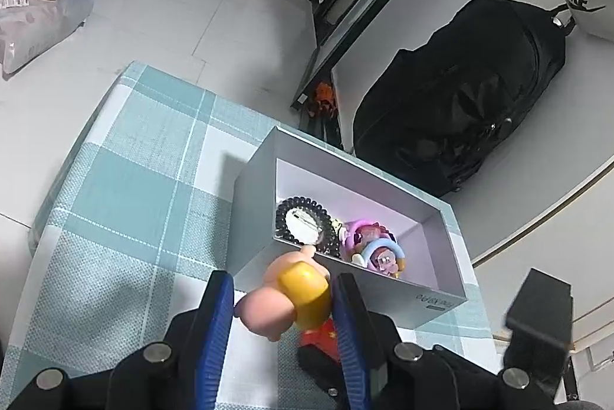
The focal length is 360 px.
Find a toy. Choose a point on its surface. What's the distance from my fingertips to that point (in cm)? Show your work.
Where the fingertips would meet: pixel (279, 290), depth ≈ 13.1 cm
Toy: pixel (295, 292), depth ≈ 11.0 cm
Ahead = object depth − fingertip depth = 11.0 − 13.1 = -2.1 cm
Right of the fingertips ≈ 0.5 cm
Down from the fingertips ≈ -0.5 cm
Total distance = √(ahead² + right² + down²) = √((-2.1)² + 0.5² + (-0.5)²) = 2.2 cm
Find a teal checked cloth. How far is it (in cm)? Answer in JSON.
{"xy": [131, 228], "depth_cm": 21.2}
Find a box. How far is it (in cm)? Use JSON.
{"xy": [292, 164], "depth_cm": 27.5}
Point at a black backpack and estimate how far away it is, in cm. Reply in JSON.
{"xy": [452, 97], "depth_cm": 51.9}
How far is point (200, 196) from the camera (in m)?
0.259
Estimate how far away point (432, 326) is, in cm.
30.9
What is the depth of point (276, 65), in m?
1.390
